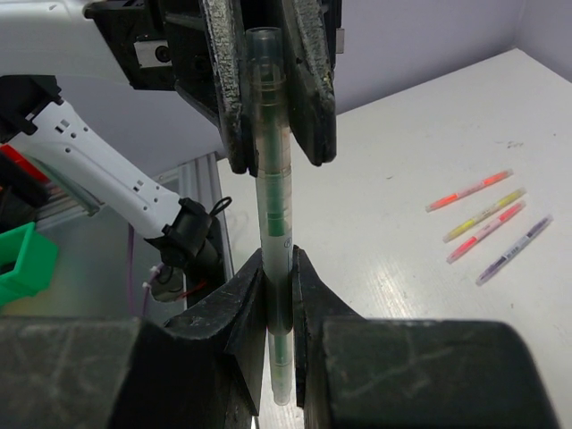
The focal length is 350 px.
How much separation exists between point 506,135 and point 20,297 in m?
0.95

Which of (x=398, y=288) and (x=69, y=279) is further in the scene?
(x=69, y=279)

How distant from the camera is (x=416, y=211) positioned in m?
0.57

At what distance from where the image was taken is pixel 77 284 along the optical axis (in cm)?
66.2

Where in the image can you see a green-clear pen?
(273, 179)

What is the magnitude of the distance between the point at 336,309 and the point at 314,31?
0.196 ft

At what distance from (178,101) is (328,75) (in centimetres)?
70.0

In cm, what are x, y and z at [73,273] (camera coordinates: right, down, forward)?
(-43.1, 11.8, 68.4)

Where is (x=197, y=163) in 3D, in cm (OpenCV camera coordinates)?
(-21.5, -11.2, 79.2)

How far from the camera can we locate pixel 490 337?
0.108 ft

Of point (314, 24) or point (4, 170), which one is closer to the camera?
point (314, 24)

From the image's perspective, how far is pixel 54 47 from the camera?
25.3cm

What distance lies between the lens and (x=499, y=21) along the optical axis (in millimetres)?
733

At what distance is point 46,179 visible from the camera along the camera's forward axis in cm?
85.7

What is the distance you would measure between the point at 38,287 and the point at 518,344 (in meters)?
0.81

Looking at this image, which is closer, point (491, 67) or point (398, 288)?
point (398, 288)

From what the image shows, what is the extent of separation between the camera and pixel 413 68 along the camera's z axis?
766 mm

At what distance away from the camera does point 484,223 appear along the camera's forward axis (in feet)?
1.72
